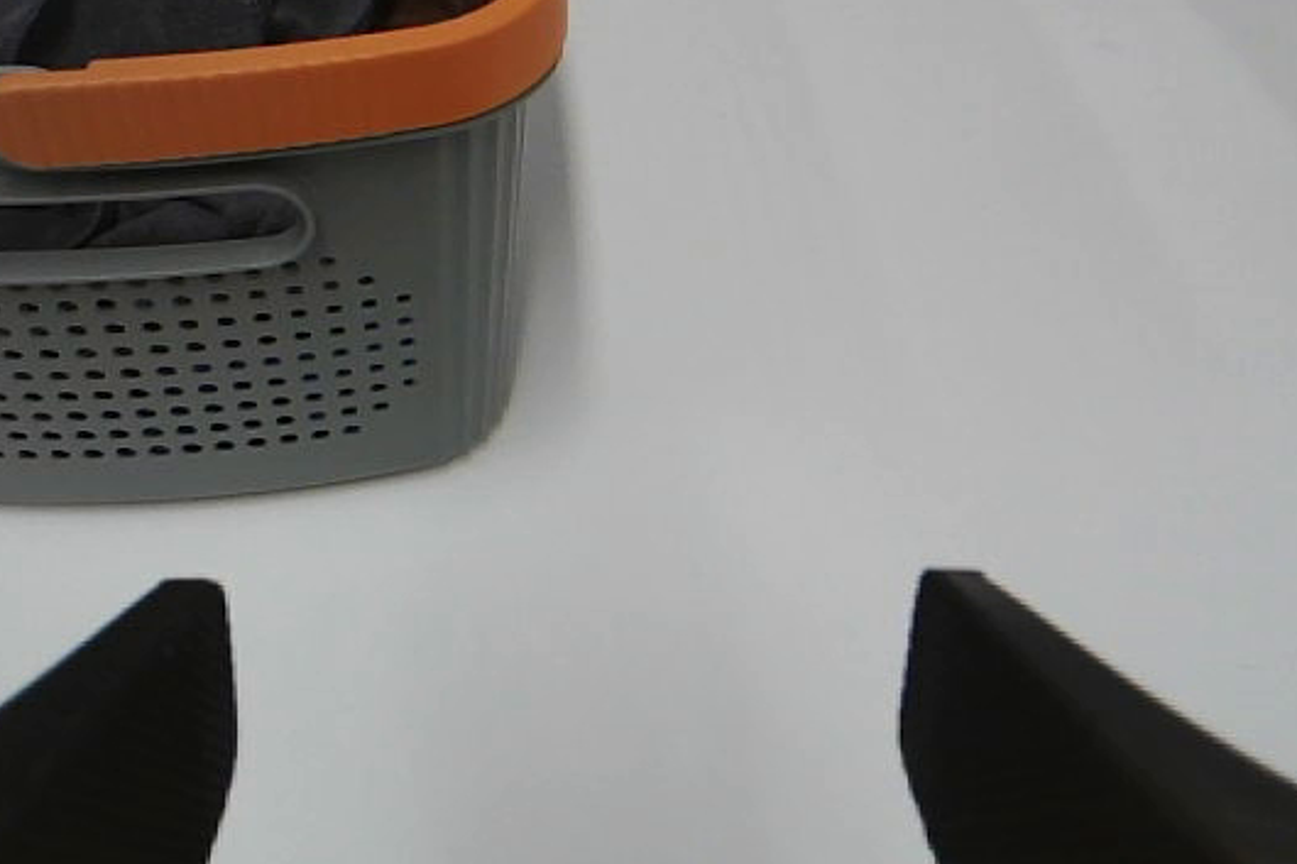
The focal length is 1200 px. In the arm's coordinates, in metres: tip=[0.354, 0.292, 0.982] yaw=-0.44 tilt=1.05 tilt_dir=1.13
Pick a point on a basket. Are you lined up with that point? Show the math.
Basket: pixel (155, 375)
Spot straight below the gripper: below the image
Gap right in the image ≈ -0.117 m
Gap up in the image ≈ 0.171 m
Image right, in the arm's axes = (cos(yaw), sin(yaw)) = (cos(-0.44), sin(-0.44)) = (0.905, -0.426)
Image up, in the arm's axes = (-sin(yaw), cos(yaw)) = (0.426, 0.905)
Move = gap right · image right + gap up · image up = -0.117 · (0.905, -0.426) + 0.171 · (0.426, 0.905) = (-0.033, 0.205) m
Target = tip + move = (0.354, 0.292) + (-0.033, 0.205) = (0.321, 0.497) m
Length of the move = √((-0.033)² + 0.205²) = 0.208 m
Lined up (within 0.02 m)? 0.208 ≥ 0.02, so no
